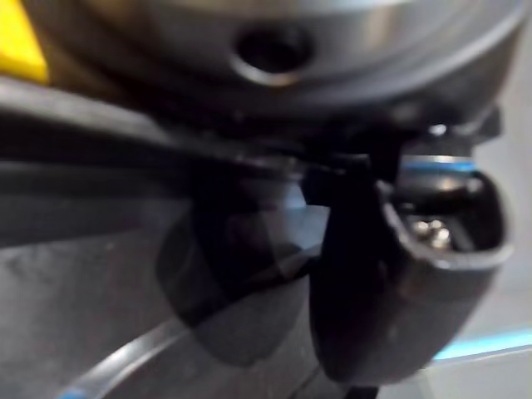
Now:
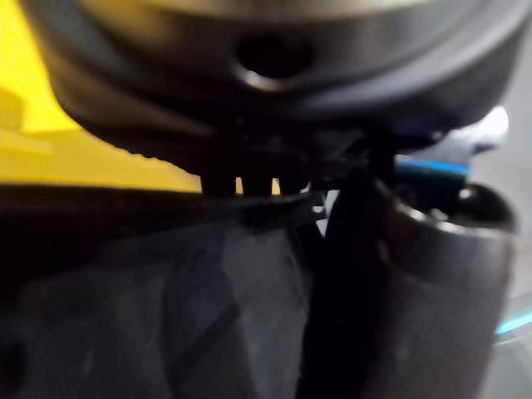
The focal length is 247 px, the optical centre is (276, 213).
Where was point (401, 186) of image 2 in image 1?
on the gripper
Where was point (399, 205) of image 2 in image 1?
on the gripper
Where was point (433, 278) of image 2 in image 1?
on the gripper
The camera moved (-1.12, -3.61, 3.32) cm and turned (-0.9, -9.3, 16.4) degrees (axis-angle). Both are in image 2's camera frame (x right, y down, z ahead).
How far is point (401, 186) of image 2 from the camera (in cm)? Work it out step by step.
Match in image 1: it moves with the camera, so can't triangulate
Depth ≈ 5.2 cm
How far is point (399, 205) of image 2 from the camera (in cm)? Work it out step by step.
Match in image 1: it moves with the camera, so can't triangulate
Depth ≈ 4.6 cm
